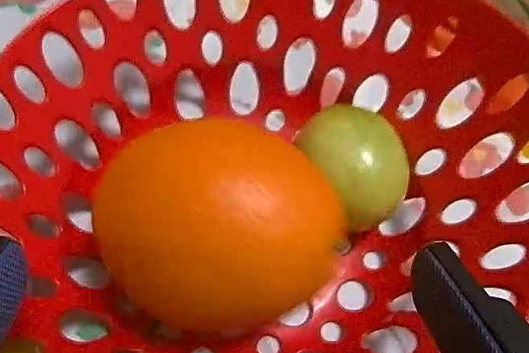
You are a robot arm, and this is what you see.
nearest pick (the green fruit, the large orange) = the large orange
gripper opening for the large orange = 78 mm
